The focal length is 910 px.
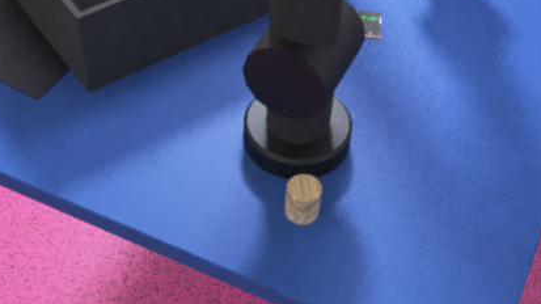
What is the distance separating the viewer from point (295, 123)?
98.8 cm

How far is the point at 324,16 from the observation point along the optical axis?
88.0 centimetres

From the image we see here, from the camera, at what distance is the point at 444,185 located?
1030 millimetres

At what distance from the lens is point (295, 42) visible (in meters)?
0.90

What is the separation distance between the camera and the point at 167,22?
1.10 metres

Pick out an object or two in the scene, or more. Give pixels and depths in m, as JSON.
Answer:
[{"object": "cylinder", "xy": [303, 198], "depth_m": 0.955}]

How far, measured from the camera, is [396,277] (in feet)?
3.11

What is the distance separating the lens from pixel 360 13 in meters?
1.21
